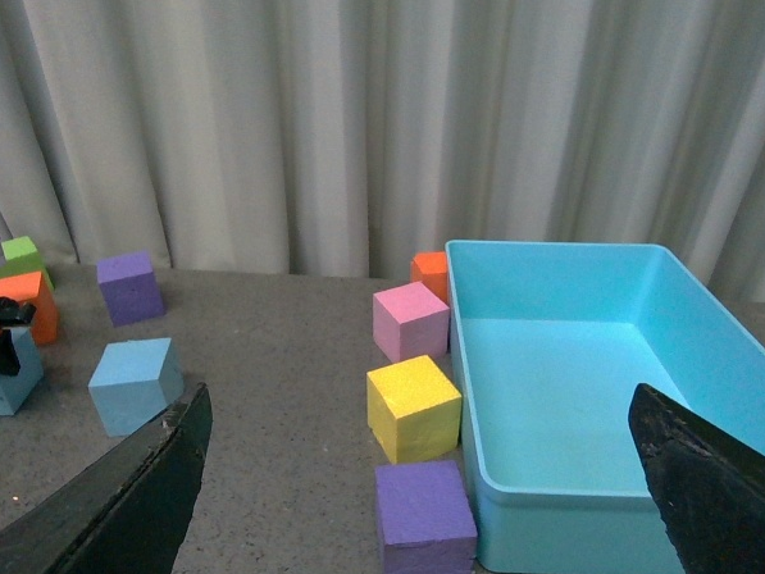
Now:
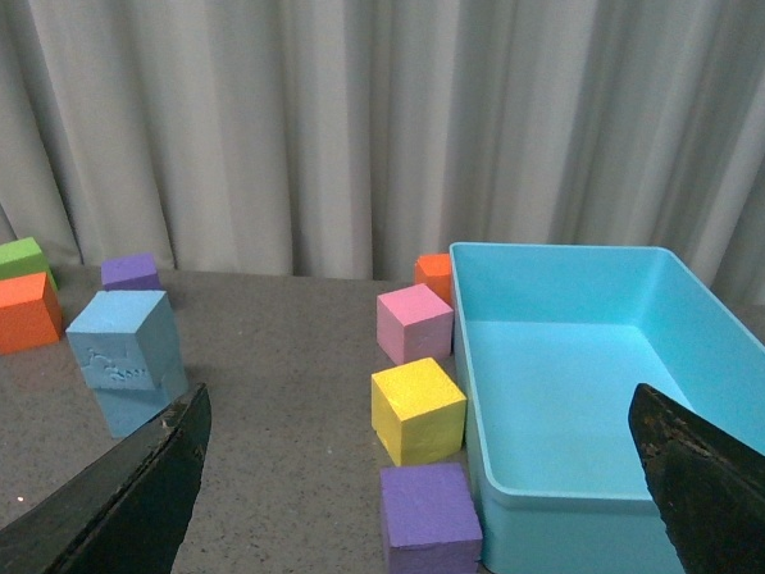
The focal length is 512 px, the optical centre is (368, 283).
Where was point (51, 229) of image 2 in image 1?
[47, 229]
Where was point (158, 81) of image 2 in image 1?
[153, 79]
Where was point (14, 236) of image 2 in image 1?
[10, 235]
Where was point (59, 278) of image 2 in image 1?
[55, 277]
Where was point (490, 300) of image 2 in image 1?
[486, 298]
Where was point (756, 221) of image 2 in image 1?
[752, 218]
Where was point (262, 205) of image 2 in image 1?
[258, 203]
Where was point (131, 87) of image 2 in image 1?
[126, 85]
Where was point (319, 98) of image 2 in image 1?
[315, 95]
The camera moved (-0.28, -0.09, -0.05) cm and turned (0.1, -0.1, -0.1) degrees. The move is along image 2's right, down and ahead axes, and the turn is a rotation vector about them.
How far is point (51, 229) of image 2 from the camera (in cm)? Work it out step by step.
In image 1: (47, 229)
Lens distortion: small
With the camera's turn undone = (47, 229) rotated by (-0.1, 0.1, 0.1) degrees = (48, 229)
Disparity in x = 48 - 51 = -3 px, too small to triangulate
Estimated depth: about 70.5 cm
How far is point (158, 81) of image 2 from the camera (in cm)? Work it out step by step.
In image 1: (153, 79)
Lens distortion: small
With the camera's turn undone = (153, 79) rotated by (-0.1, 0.1, 0.1) degrees = (155, 80)
Disparity in x = 155 - 158 = -3 px, too small to triangulate
Estimated depth: about 61.4 cm
